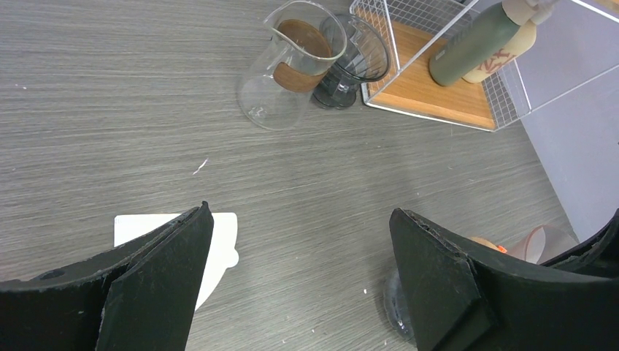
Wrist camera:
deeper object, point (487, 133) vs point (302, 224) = point (487, 133)
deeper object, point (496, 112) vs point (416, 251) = point (496, 112)
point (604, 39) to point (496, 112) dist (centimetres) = 21.0
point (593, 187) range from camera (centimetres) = 60.4
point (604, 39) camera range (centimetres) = 56.3
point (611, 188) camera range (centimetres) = 58.2
